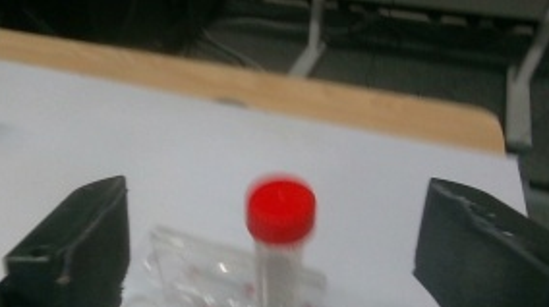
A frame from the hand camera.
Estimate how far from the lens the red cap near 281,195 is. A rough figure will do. 12 cm
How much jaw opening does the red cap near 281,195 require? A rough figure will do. 2 cm
